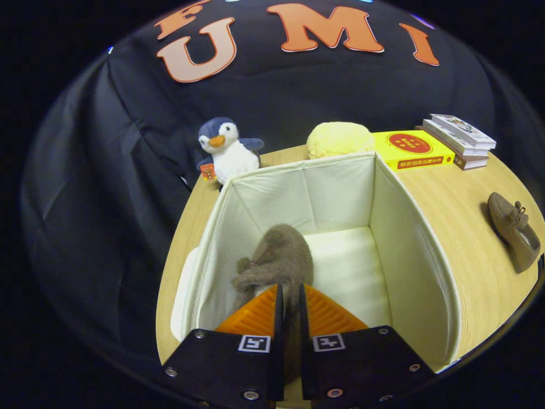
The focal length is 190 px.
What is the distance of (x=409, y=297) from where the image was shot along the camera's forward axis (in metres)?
0.12

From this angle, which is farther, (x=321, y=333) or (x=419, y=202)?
(x=419, y=202)

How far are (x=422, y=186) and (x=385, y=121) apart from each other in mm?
383

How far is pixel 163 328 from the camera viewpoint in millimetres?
219

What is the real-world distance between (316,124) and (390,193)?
0.52m

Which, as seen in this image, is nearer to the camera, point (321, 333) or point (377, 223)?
point (321, 333)

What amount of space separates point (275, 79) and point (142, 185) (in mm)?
676

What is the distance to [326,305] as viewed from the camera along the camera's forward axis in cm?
9.8

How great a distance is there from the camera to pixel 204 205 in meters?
0.49

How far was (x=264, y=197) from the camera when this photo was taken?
0.25 m

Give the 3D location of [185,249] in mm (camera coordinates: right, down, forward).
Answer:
(-195, 110, 371)

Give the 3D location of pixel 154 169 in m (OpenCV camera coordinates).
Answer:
(-0.531, -0.183, 0.701)

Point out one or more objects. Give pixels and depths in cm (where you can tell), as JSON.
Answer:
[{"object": "yellow plush ball", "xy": [338, 139], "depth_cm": 34.4}, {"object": "brown suede shoe", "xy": [511, 224]}, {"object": "plush penguin", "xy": [226, 149], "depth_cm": 41.6}, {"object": "box lid", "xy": [181, 290], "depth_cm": 28.3}, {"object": "open cream fabric storage box", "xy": [409, 250], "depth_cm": 12.8}, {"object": "yellow flat box", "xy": [413, 149], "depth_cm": 35.4}]

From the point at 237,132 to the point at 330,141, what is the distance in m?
0.22

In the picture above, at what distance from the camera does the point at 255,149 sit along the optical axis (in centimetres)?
43.6

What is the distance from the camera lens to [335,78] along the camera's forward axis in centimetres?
43.9

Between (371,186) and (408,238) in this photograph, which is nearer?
(408,238)

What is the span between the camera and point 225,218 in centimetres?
19.2
